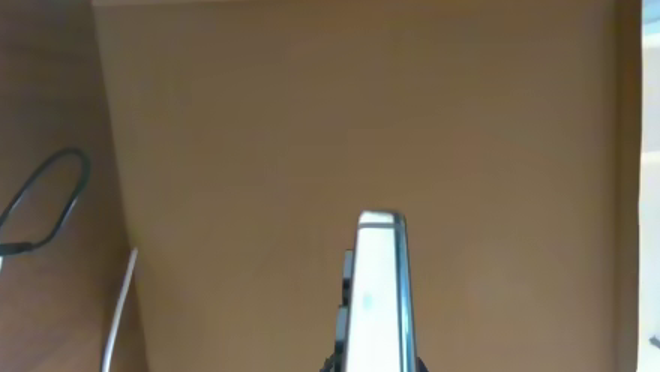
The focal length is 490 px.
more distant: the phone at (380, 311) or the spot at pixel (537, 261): the spot at pixel (537, 261)
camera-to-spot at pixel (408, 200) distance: 0.738 m
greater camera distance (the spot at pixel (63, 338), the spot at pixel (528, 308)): the spot at pixel (528, 308)
